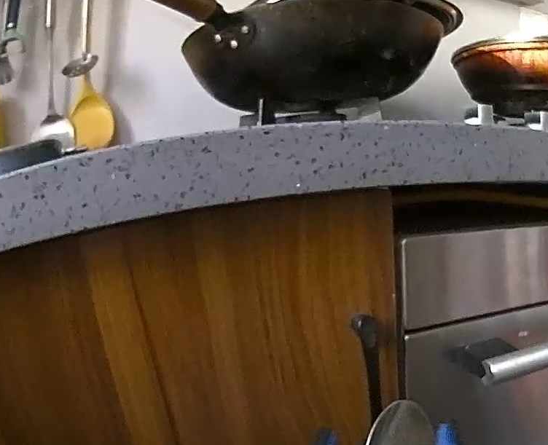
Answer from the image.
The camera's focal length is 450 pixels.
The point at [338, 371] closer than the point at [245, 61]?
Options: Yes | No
Yes
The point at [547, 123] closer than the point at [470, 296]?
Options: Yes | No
No
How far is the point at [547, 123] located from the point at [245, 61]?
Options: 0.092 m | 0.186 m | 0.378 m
0.378 m
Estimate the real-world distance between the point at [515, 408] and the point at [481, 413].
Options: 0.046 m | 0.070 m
0.046 m
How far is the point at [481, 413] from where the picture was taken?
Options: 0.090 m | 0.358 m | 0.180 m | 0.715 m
0.358 m
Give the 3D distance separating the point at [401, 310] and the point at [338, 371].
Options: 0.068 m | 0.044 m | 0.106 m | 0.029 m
0.068 m
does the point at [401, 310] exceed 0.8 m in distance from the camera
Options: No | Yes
No
